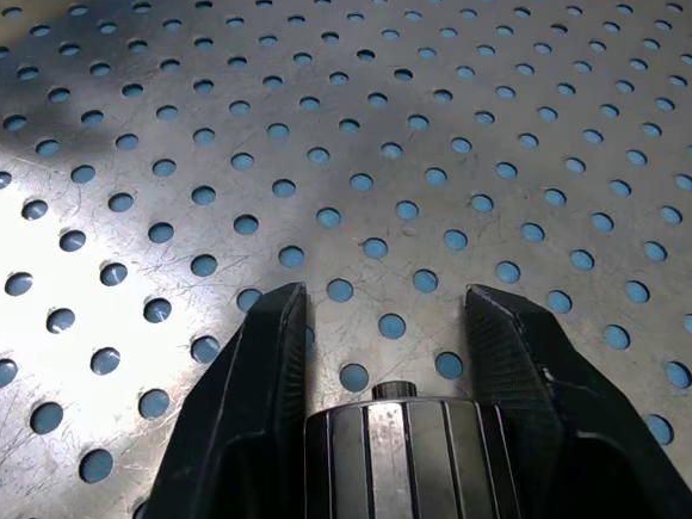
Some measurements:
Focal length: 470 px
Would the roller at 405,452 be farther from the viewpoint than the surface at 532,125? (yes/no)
No.
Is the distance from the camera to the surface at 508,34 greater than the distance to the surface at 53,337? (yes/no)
Yes.
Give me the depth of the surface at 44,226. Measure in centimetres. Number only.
11.0
